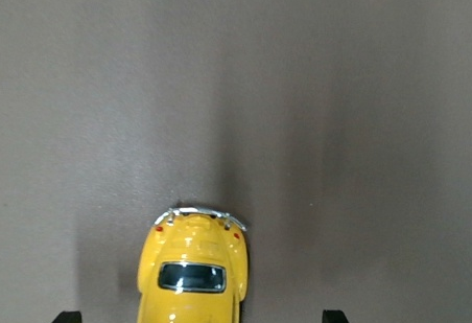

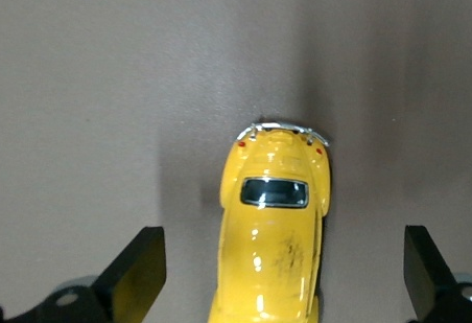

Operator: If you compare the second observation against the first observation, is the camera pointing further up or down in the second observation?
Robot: Down.
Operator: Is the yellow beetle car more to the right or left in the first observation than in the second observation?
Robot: Left.
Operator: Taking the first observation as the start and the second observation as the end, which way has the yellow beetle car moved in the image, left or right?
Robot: Right.
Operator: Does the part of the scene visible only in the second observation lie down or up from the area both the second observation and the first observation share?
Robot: Down.
